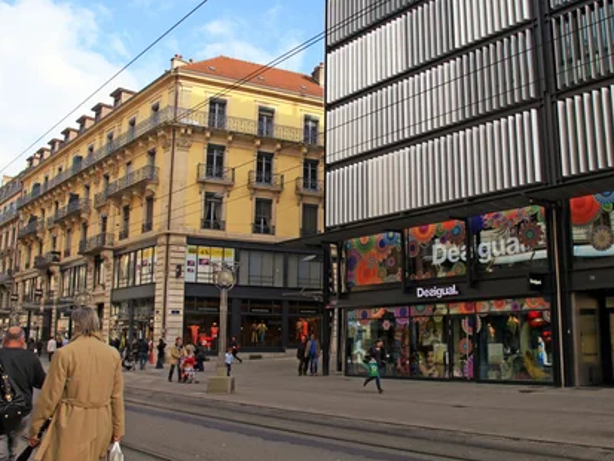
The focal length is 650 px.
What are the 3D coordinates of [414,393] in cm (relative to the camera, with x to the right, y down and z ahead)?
(324, 492, 1939)

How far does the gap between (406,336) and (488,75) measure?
33.8 ft

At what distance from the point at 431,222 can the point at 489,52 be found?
644 cm

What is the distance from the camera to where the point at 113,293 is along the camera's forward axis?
48790 millimetres

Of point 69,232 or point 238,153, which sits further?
point 69,232

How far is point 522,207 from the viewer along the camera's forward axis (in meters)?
21.1

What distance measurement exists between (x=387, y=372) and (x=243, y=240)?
20758 millimetres

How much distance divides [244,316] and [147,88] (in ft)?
56.4

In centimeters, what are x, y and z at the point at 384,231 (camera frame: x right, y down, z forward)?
(316, 3, 2626)

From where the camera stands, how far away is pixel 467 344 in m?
22.6

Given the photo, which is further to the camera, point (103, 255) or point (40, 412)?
point (103, 255)

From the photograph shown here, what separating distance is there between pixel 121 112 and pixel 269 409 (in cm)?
3963

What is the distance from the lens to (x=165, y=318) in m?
41.4

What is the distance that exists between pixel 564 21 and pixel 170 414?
16.8 m

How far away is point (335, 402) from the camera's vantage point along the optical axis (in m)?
17.0

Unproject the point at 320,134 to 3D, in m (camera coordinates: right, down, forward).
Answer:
(1.02, -7.15, 48.43)

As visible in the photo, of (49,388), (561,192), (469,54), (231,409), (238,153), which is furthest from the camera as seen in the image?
(238,153)

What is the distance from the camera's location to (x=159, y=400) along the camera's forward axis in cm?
1934

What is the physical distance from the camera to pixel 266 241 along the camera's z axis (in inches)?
1775

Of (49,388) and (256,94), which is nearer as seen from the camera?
(49,388)

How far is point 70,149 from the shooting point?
60.8 m

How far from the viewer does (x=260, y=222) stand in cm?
4535

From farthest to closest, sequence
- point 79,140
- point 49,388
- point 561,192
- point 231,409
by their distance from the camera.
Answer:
point 79,140 → point 561,192 → point 231,409 → point 49,388
